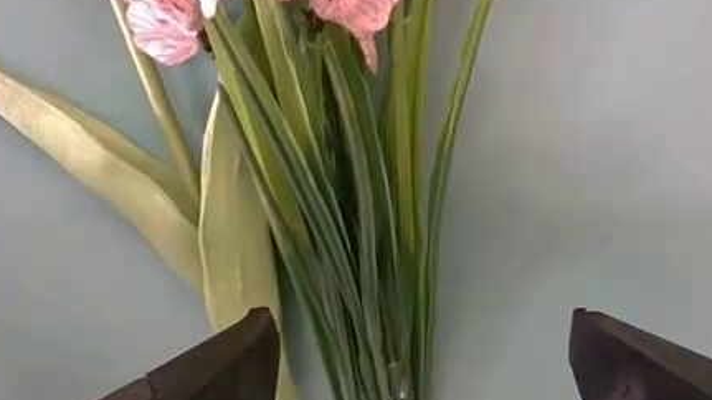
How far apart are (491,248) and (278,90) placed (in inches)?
2.45

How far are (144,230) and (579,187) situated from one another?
0.349ft

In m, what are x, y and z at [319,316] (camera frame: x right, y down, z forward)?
(-0.009, 0.028, 0.128)

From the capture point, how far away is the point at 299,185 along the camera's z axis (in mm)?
119

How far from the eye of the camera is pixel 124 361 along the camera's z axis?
14.9cm

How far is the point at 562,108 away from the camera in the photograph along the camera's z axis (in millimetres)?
123

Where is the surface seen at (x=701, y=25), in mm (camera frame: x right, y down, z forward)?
(76, -38, 117)

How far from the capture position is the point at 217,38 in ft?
0.370

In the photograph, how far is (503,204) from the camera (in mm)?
128

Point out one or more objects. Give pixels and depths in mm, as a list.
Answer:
- green mat (673, 134): 120 mm
- pink-blossom spray (344, 217): 122 mm

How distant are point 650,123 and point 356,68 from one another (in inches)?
2.69

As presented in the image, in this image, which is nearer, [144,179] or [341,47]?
[341,47]

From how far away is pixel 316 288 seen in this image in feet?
0.413

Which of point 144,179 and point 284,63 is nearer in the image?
point 284,63

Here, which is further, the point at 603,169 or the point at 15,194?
the point at 15,194

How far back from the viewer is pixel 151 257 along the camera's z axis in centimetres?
14.4

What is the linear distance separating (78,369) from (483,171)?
0.125 metres

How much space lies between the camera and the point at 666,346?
0.083m
